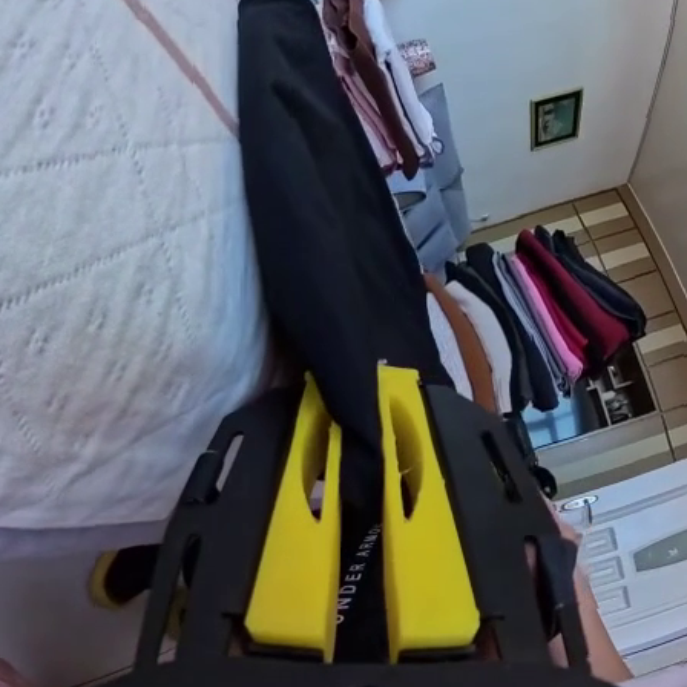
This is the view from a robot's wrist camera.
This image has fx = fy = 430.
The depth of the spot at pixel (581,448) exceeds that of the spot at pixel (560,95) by 0.63 m.
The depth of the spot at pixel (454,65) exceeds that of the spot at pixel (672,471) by 0.65 m.
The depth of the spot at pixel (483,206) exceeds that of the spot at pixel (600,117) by 0.99 m.
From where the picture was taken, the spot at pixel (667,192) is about 3.21 m away.
